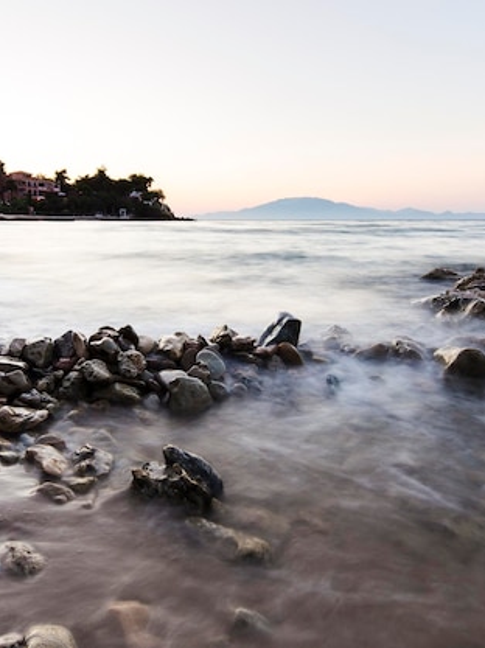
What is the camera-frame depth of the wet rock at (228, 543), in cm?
201.8
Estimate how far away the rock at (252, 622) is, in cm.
160.6
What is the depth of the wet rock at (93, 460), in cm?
260.5
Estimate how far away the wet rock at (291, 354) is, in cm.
459.8
